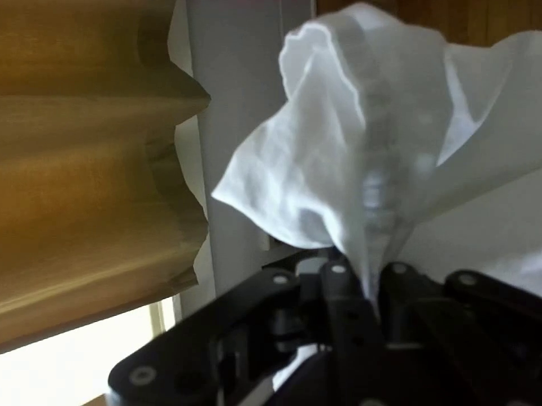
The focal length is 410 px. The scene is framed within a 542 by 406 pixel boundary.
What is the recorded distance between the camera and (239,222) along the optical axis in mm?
1311

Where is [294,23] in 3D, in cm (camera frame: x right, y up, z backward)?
(8.6, 64.6, -149.6)

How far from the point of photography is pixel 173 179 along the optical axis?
100.3 cm

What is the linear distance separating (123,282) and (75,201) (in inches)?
7.65

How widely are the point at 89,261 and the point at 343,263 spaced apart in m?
0.762

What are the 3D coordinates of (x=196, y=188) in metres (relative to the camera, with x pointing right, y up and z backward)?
(-0.204, 0.040, -1.136)

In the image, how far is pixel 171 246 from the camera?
91.8 centimetres

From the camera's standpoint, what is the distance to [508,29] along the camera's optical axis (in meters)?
1.128

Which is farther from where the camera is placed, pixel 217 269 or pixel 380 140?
pixel 217 269

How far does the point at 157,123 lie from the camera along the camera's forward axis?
36.13 inches

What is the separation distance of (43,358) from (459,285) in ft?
3.434

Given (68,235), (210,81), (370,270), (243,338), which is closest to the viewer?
(243,338)

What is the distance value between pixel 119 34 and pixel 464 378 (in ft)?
3.285

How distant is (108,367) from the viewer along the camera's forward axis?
1.048 m

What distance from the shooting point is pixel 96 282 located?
0.802 m

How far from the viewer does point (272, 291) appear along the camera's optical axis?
11.3 cm

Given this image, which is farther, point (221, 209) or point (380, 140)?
point (221, 209)

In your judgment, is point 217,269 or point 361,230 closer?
point 361,230

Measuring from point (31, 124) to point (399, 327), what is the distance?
2.538ft

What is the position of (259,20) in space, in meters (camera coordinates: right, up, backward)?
(-0.038, 0.598, -1.354)

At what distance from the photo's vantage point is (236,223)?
51.25 inches

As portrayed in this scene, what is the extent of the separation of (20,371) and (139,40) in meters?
0.786

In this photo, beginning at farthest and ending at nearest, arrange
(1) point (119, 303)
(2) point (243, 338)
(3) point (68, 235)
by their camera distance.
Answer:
(1) point (119, 303) > (3) point (68, 235) > (2) point (243, 338)
